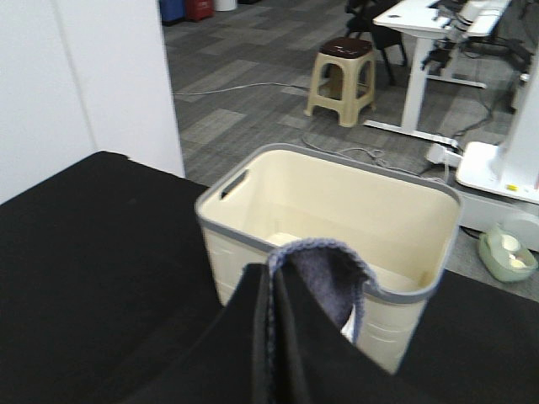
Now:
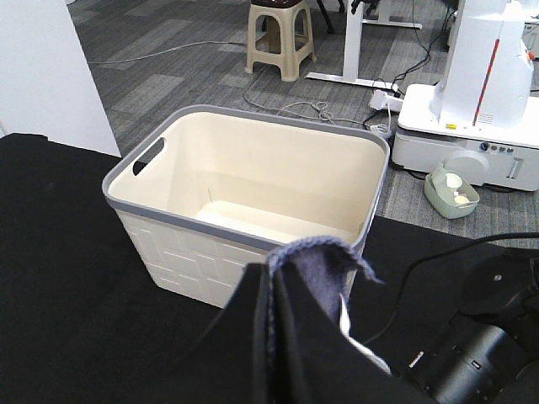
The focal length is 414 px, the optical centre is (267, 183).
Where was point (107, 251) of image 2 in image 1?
[180, 267]
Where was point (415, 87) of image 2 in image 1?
[476, 145]
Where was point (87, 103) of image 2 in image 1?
[165, 129]
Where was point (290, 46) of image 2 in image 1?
[352, 94]
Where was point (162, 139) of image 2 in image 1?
[247, 170]
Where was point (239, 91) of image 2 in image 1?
[297, 131]
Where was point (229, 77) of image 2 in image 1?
[289, 117]
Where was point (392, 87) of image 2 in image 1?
[450, 142]
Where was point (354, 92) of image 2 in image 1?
[411, 143]
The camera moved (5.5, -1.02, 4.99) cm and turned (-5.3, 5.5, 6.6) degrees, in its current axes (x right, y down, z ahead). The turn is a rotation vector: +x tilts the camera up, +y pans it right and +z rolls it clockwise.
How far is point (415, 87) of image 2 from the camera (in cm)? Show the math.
Match in image 1: (476, 145)
Lens distortion: small
With the camera's turn undone = (476, 145) rotated by (5.3, -5.5, -6.6) degrees = (423, 87)
Parallax in x = 423 - 415 = 8 px, too small to triangulate
Depth by eye ≈ 205.2 cm
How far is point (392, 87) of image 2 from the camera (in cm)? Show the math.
Match in image 1: (450, 142)
Lens distortion: small
With the camera's turn undone = (450, 142) rotated by (5.3, -5.5, -6.6) degrees = (399, 87)
Parallax in x = 399 - 392 = 7 px, too small to triangulate
Depth by eye ≈ 241.9 cm
